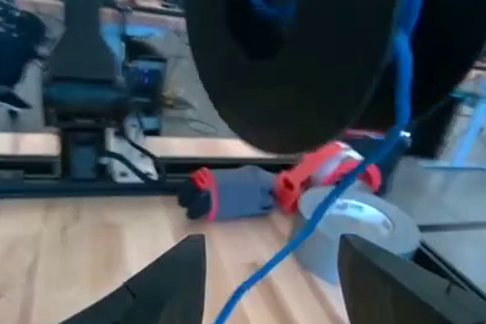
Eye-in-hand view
The spool at (364, 217) is positioned to the gripper's right.
The remaining forward travel before the fingers are even with the spool at (364, 217) is 312mm.
